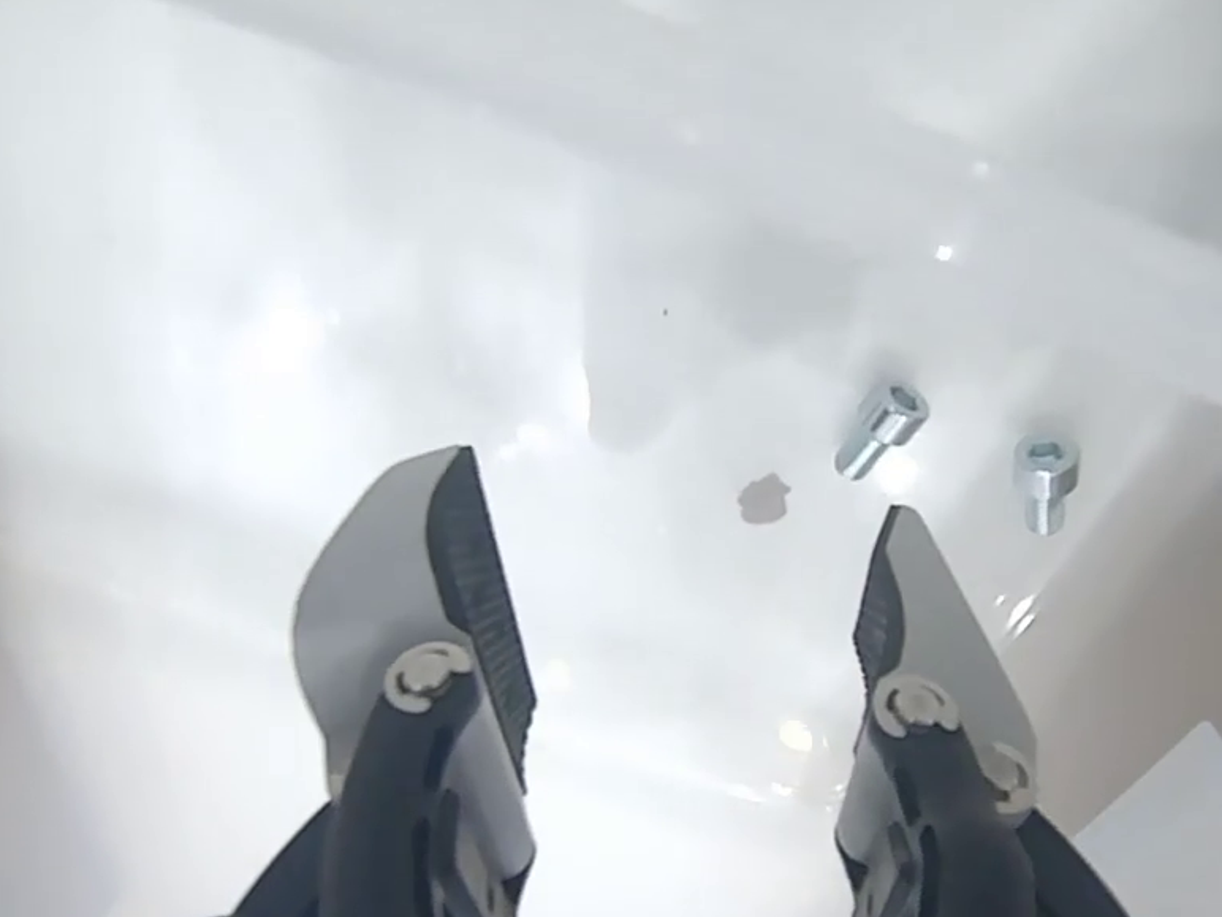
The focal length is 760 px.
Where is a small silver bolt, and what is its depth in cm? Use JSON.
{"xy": [1047, 463], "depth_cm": 15.5}
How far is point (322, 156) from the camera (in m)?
0.14
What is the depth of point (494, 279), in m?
0.15
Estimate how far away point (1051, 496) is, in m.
0.16
